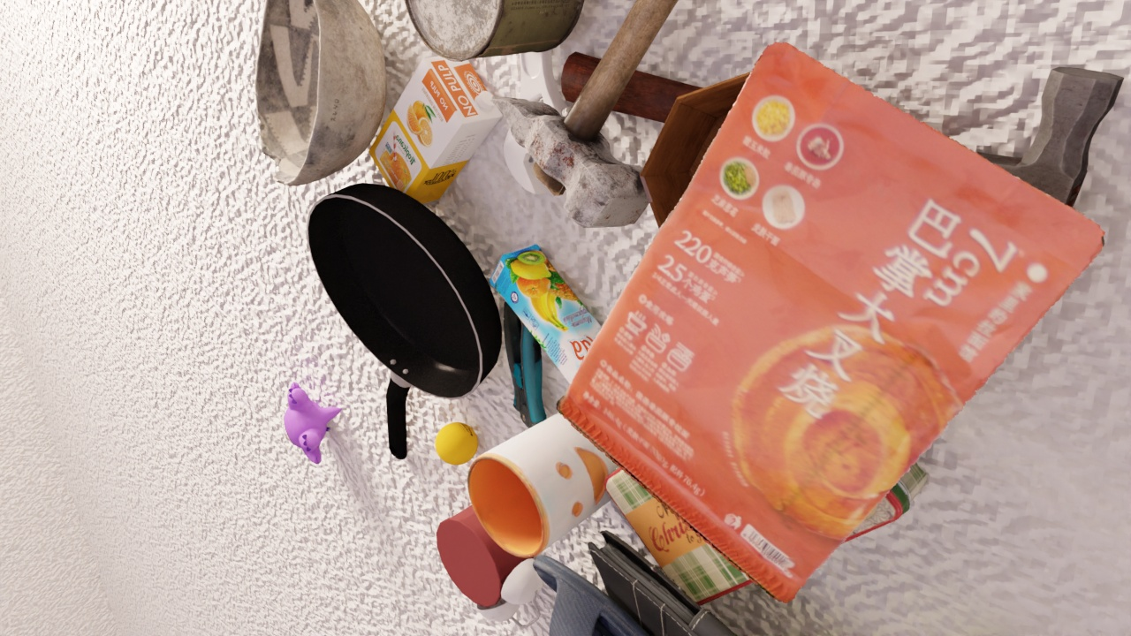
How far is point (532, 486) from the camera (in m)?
0.576
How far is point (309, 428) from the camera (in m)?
0.931
